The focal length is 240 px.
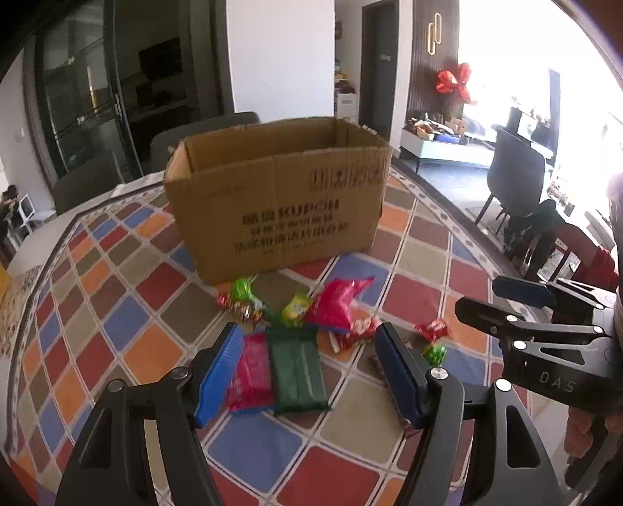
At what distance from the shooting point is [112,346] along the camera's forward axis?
8.44 inches

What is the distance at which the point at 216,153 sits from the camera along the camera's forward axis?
0.291 m

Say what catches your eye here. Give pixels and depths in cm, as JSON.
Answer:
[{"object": "pink bag", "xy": [337, 304], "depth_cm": 22.8}, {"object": "green packet", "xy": [298, 370], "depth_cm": 19.7}, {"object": "pink packet", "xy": [249, 374], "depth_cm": 19.4}, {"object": "open cardboard box", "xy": [277, 202], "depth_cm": 22.4}, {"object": "checkered tablecloth", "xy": [421, 253], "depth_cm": 31.9}]

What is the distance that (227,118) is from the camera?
1.967ft

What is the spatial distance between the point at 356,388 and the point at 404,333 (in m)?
0.080

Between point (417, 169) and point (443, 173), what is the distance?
15.20 inches

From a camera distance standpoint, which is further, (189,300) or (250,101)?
(250,101)

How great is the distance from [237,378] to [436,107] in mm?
2918

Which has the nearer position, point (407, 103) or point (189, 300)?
point (189, 300)

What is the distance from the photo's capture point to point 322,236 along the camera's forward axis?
0.276m

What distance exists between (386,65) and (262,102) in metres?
2.240

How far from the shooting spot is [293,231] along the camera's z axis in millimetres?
257

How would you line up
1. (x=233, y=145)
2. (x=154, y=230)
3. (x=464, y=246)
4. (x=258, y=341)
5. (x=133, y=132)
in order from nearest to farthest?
1. (x=258, y=341)
2. (x=233, y=145)
3. (x=464, y=246)
4. (x=154, y=230)
5. (x=133, y=132)

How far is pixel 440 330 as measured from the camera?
219mm

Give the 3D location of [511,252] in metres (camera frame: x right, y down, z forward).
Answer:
(0.543, -0.035, 0.472)

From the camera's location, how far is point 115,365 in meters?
0.198

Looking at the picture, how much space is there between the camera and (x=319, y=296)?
0.247m

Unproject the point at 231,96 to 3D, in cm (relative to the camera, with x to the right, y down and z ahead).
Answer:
(-42.6, -92.6, 103.2)
